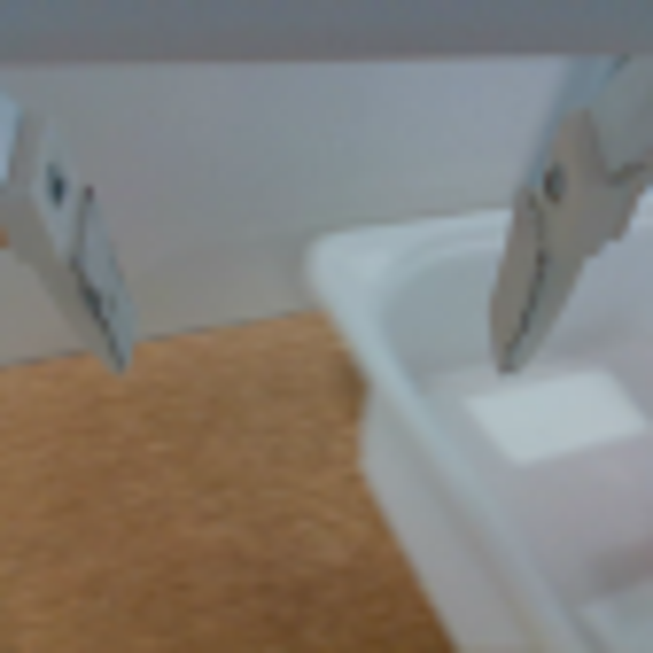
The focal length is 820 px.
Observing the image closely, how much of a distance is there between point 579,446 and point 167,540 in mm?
219

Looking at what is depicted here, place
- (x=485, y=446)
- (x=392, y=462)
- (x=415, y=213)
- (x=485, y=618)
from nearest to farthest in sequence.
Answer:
(x=485, y=618)
(x=392, y=462)
(x=485, y=446)
(x=415, y=213)

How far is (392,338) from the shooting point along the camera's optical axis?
0.427 m

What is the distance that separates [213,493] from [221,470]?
15 mm

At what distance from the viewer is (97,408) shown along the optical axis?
0.422m

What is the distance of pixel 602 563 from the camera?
1.261 feet

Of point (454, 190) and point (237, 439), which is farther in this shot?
point (454, 190)

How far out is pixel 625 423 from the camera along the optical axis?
45.7 cm

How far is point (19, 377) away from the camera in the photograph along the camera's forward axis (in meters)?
0.430

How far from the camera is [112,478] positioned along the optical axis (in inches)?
15.41

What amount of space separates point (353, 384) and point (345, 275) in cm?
9.9

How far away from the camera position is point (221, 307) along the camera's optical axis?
481 millimetres

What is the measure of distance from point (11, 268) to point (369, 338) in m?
0.191

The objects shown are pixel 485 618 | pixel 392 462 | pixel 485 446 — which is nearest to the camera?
pixel 485 618

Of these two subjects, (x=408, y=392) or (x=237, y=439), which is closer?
(x=408, y=392)

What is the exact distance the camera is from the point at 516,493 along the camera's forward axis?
0.408 m

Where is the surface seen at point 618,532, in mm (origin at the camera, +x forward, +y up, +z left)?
(399, -100, -137)

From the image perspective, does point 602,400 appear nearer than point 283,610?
No

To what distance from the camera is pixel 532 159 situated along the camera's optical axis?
1.684ft

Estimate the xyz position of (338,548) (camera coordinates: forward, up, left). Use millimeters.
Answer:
(382, -103, -2)

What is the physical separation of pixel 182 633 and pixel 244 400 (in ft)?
0.442

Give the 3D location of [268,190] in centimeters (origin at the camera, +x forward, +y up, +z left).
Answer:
(44.7, 7.5, 3.6)

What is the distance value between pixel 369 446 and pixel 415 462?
64mm
